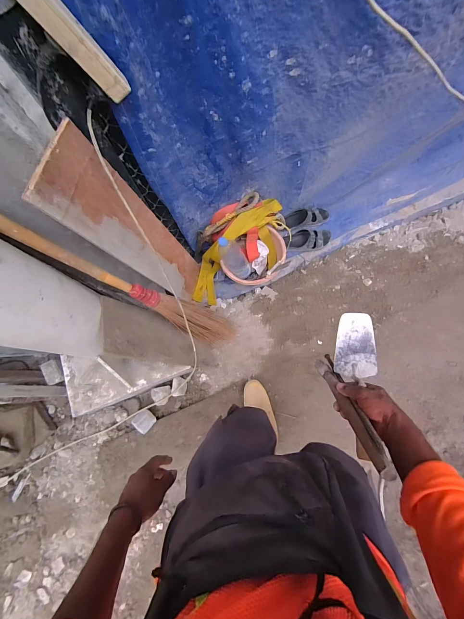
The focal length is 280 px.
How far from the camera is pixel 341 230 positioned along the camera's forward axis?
1333 millimetres

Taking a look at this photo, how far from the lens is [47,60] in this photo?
1.476 ft

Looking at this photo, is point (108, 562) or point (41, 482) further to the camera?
point (41, 482)

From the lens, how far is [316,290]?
53.16 inches

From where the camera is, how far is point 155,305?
3.087 feet

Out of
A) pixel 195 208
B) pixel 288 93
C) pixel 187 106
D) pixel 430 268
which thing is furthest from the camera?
pixel 430 268

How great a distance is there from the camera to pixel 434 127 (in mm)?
1115

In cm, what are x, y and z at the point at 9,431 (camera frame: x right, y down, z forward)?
(-88.1, 47.9, 114.7)

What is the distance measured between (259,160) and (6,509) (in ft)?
5.754

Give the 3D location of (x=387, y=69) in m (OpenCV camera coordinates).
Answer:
(0.476, -0.737, 0.792)

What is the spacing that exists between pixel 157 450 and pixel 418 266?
1.479 m

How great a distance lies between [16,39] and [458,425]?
1722 millimetres

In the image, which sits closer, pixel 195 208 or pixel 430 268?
pixel 195 208

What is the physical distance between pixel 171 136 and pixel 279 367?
3.235 ft

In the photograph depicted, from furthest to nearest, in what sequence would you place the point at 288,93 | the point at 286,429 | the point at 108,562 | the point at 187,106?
1. the point at 286,429
2. the point at 288,93
3. the point at 187,106
4. the point at 108,562

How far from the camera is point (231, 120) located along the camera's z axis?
2.473 feet

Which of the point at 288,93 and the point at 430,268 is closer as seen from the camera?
the point at 288,93

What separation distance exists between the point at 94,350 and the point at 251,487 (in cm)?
76.8

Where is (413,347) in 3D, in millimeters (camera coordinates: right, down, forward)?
(814, 166, 1238)

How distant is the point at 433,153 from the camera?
126.0 centimetres

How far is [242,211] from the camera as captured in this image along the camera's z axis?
111.3 centimetres

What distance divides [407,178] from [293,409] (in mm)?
1247

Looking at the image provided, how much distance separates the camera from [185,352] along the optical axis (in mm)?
1137
